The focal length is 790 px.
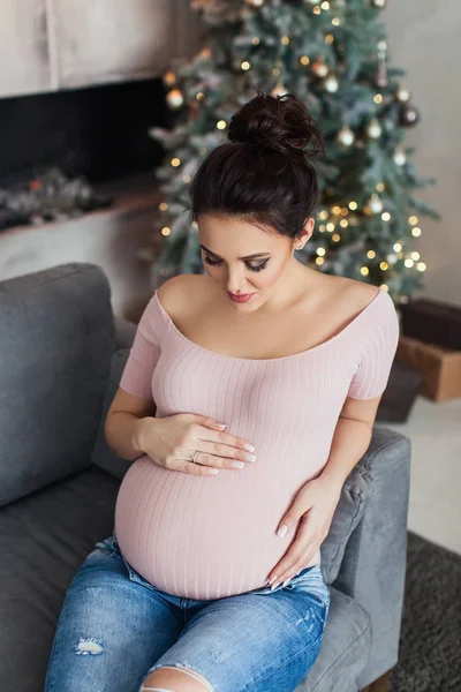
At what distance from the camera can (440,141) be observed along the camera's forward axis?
322 centimetres

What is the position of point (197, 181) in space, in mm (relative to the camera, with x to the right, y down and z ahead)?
(-51, -254, 1224)

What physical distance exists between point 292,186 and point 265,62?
60.1 inches

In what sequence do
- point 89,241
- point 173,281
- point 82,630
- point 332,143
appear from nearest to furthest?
1. point 82,630
2. point 173,281
3. point 332,143
4. point 89,241

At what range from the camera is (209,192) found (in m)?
1.19

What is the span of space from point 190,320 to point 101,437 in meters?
0.51

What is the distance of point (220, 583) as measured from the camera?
1.22 meters

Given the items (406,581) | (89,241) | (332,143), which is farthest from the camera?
(89,241)

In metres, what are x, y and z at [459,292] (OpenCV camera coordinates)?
(0.97, -0.23, 3.34)

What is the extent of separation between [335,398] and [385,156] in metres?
1.67

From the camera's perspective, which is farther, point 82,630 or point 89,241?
point 89,241

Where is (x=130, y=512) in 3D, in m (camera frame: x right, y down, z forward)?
(-0.16, 0.28, 1.31)

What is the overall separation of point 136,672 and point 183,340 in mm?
528

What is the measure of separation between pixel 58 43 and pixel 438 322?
177 centimetres

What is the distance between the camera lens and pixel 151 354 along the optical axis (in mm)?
1444

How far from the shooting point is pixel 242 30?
2.63 meters

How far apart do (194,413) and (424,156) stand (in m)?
2.32

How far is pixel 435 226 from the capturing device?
11.0 feet

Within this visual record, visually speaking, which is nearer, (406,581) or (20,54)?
(406,581)

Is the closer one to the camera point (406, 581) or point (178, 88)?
point (406, 581)

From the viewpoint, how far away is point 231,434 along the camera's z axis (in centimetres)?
128

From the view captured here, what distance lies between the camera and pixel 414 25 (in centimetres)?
315

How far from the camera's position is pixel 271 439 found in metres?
1.25
